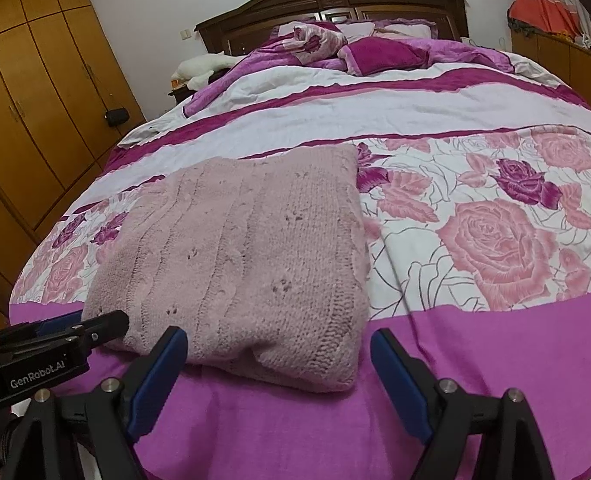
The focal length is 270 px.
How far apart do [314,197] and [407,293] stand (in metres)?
0.087

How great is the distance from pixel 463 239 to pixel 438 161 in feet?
0.433

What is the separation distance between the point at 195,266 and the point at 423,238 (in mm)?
173

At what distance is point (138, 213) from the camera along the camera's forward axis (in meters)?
0.229

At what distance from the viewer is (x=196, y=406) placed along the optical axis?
0.131 m

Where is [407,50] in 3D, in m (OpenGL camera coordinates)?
(0.353, 0.583, -0.605)

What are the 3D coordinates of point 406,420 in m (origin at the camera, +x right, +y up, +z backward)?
(0.040, -0.061, -0.070)

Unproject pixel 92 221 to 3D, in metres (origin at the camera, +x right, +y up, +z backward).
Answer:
(-0.393, 0.045, -0.406)

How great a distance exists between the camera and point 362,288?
0.126 metres

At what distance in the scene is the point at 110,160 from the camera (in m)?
0.745

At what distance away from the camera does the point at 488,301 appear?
0.138 meters

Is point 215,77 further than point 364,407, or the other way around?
point 215,77

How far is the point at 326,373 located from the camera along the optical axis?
0.107 m

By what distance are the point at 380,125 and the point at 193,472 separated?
1.476ft

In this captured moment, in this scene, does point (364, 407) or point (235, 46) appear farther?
point (235, 46)

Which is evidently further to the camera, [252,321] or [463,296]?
[463,296]

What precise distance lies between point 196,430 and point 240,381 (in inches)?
1.68

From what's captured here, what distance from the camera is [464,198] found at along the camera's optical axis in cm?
21.7

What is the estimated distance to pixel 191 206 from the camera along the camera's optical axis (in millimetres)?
231

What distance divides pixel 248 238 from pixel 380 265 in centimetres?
9.6

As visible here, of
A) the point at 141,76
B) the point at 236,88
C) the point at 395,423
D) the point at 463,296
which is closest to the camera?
the point at 395,423

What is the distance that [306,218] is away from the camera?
154 millimetres

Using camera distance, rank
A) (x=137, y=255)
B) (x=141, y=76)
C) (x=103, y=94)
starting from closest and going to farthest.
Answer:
1. (x=137, y=255)
2. (x=103, y=94)
3. (x=141, y=76)
